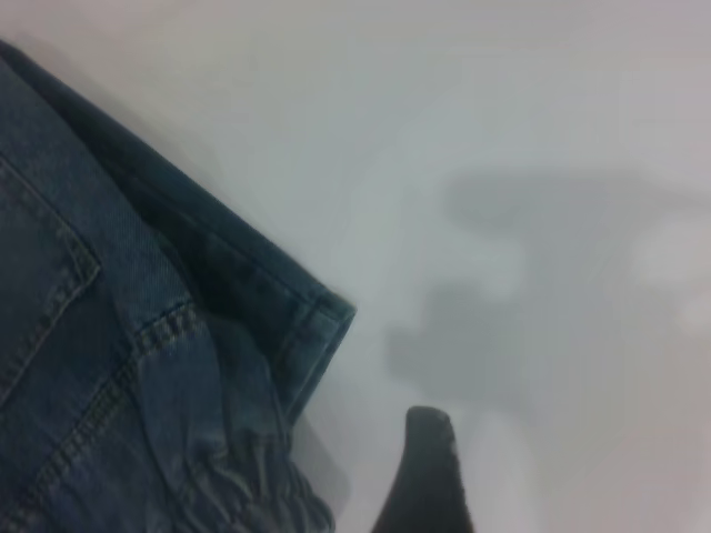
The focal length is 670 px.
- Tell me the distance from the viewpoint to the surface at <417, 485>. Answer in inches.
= 3.7
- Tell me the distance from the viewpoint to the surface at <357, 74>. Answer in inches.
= 13.5
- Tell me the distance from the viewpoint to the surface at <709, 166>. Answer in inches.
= 13.1
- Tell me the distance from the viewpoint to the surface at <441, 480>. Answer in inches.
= 3.8
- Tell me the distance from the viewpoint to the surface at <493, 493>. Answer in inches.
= 13.0
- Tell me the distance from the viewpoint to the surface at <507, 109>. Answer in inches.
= 13.2
